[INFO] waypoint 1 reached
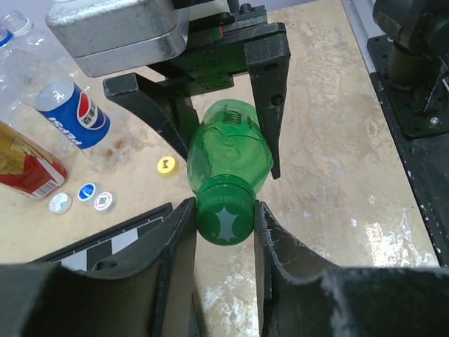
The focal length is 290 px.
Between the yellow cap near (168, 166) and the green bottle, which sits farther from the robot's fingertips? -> the yellow cap
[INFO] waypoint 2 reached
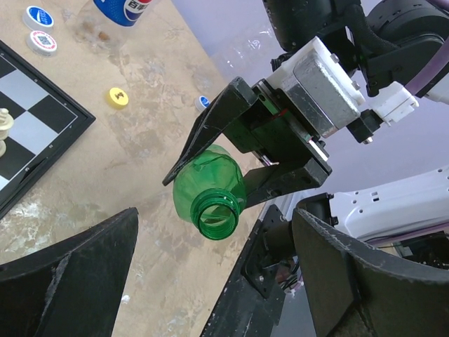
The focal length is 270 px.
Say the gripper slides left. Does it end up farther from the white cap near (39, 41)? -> no
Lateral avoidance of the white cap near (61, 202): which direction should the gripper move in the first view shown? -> right
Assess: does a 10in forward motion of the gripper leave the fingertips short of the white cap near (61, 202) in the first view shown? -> no
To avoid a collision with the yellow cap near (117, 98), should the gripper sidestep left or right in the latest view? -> right
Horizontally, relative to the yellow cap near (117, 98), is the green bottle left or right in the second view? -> right
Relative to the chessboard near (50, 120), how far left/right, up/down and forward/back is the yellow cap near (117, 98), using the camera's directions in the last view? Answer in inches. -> 1.2in to the right / 2.0in up / 3.9in forward
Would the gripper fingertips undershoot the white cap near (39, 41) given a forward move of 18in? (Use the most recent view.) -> no
